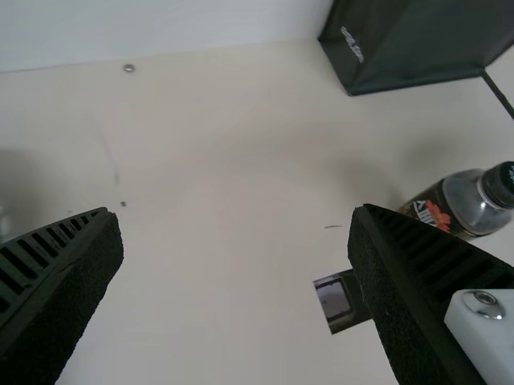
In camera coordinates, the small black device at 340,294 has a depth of 36.7 cm.
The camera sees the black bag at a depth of 42.2 cm.
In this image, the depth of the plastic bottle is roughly 29.0 cm.
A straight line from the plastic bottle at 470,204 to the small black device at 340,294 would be 16.9 cm long.
